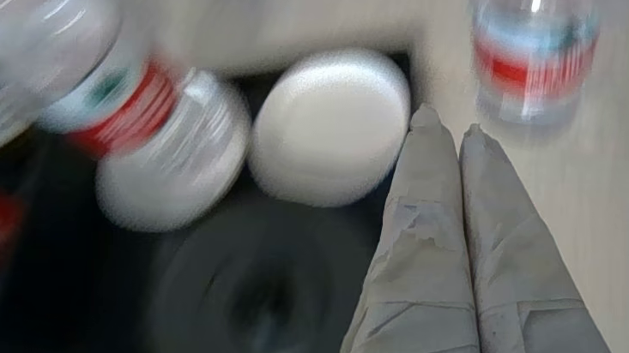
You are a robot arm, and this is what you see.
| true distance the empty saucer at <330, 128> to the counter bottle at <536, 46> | 152mm |
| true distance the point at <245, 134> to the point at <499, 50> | 182mm |
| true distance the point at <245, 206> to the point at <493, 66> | 171mm |
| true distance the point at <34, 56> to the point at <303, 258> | 160mm |
